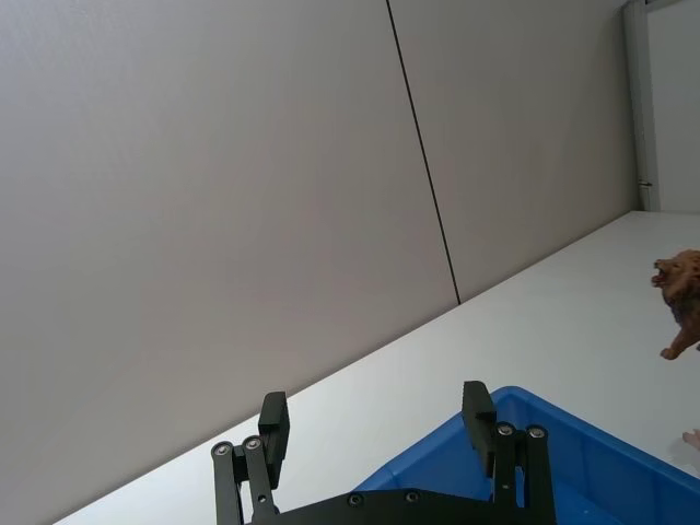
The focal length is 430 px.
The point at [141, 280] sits 43.4cm from the camera.
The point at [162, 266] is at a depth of 44.1cm.
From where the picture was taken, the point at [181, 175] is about 44.1cm away.
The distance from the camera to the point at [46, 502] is 42.0cm.
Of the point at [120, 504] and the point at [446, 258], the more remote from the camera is the point at [446, 258].
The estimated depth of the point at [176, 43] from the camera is 43.0cm.
